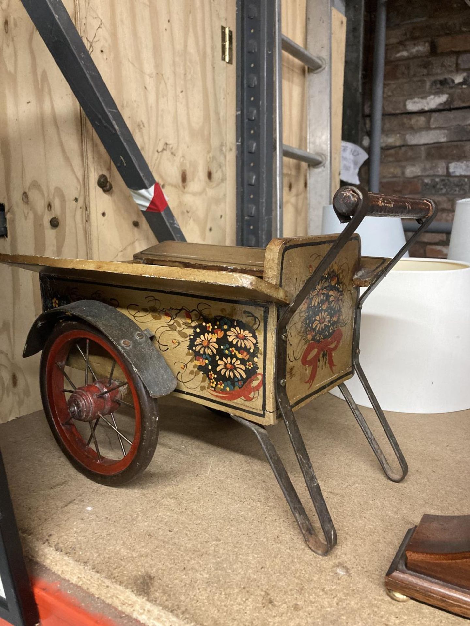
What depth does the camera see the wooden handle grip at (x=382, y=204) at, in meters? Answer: About 1.163 m.
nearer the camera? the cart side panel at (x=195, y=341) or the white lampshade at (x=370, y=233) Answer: Pretty sure it's the cart side panel.
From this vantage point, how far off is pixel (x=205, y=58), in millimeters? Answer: Close to 1939 mm.
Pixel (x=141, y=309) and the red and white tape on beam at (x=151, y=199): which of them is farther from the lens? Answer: The red and white tape on beam at (x=151, y=199), by depth.
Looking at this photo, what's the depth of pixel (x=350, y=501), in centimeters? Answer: The camera is 135.6 cm from pixel (x=350, y=501).
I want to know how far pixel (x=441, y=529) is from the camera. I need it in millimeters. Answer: Maybe 1229 mm.
